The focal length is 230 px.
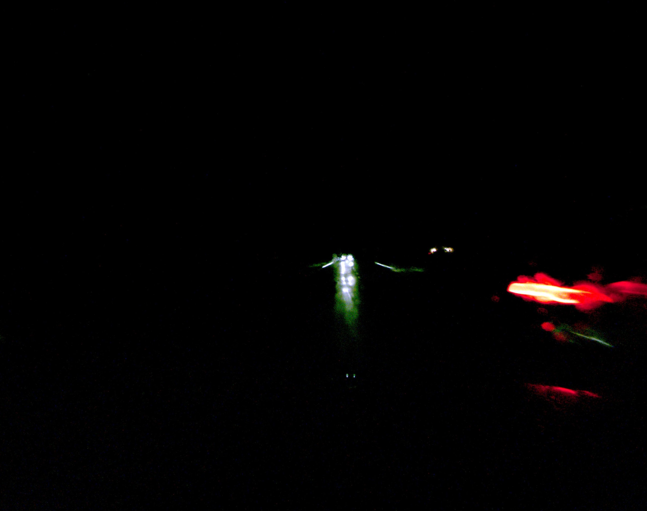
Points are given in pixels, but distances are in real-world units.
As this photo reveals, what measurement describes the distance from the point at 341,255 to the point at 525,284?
74138 mm

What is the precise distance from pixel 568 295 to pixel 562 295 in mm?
53

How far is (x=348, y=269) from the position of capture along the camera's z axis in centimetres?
2521

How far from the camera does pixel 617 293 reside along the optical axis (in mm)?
2592

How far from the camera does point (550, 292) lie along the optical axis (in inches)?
112

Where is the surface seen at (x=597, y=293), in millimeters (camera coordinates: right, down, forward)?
(3079, 397, 2563)

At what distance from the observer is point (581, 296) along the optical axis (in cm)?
265

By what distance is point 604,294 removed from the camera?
2.57 metres

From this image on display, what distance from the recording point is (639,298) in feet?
8.27

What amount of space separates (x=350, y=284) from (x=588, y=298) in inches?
409

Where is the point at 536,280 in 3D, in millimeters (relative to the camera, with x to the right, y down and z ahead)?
(2930, 315, 3149)

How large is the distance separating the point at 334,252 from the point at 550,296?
71067mm

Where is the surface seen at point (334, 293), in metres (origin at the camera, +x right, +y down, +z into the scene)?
(0.42, 1.52, 9.73)

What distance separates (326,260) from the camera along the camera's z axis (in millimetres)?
47692

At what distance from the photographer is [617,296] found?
262 cm

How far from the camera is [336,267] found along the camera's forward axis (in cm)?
2918

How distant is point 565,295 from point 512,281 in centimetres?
65

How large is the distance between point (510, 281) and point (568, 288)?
61cm
